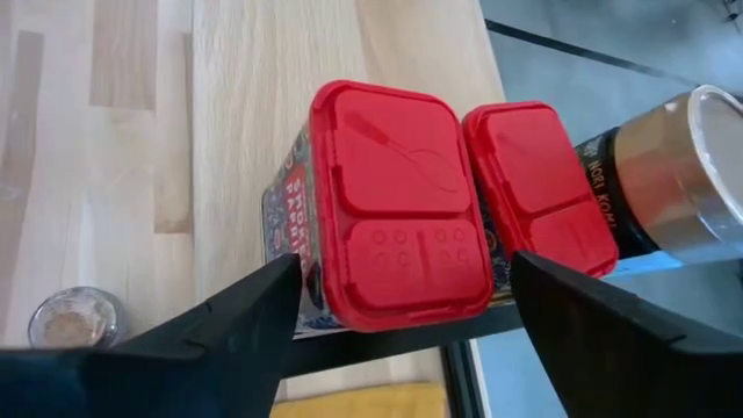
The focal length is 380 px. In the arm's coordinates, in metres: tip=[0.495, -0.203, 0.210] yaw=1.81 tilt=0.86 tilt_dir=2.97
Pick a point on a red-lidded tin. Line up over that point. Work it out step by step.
Red-lidded tin: at (395, 221)
Where the gripper would land: (406, 270)
Error right in the image ≈ -0.011 m
Error up in the image ≈ 0.008 m
Image right, in the arm's axes = (cos(yaw), sin(yaw)) = (cos(1.81), sin(1.81)) = (-0.237, 0.972)
Image up, in the arm's axes = (-sin(yaw), cos(yaw)) = (-0.972, -0.237)
Move = error right * image right + error up * image up = -0.011 * (-0.237, 0.972) + 0.008 * (-0.972, -0.237) = (-0.005, -0.013) m
Goal = tip + move = (0.495, -0.203) + (-0.005, -0.013) = (0.490, -0.216) m
Length of the move = sqrt((-0.005)^2 + (-0.013)^2) = 0.014 m
Already lined up (within 0.02 m)? 0.014 < 0.02, so yes
